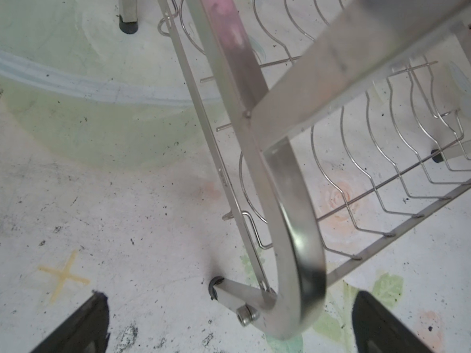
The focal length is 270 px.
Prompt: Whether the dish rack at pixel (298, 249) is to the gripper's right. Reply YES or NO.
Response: YES

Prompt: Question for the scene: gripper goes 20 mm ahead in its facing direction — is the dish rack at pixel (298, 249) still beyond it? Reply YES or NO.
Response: NO

